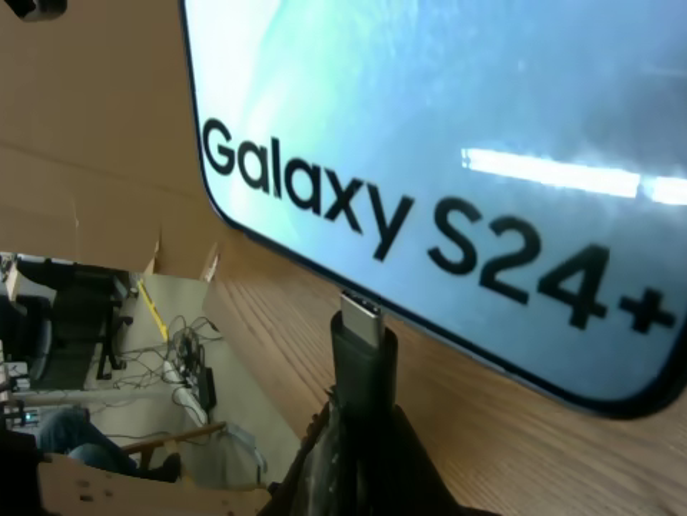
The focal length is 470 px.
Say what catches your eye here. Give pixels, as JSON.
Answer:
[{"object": "connector", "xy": [362, 344]}]

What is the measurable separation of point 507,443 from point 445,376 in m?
0.088

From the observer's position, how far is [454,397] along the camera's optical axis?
45.6cm

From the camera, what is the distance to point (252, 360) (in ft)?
2.426

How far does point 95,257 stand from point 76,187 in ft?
0.381

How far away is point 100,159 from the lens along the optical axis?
0.672m

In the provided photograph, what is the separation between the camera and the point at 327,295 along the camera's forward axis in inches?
24.72

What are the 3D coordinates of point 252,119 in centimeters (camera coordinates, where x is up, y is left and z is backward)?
(1.9, 1.3, -6.6)

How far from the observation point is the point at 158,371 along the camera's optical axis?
3069 millimetres

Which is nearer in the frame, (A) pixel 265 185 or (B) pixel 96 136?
(A) pixel 265 185

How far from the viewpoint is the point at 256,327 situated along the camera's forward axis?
2.440 feet

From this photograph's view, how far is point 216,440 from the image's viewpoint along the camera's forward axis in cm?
239.2

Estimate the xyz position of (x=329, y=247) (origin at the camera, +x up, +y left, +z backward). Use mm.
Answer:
(1, 2, -63)

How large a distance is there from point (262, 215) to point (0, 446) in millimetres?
259

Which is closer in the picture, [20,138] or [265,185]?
[265,185]

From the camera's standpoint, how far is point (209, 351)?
260.4cm

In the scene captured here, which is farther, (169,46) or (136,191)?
(136,191)

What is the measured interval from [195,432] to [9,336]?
1591 millimetres
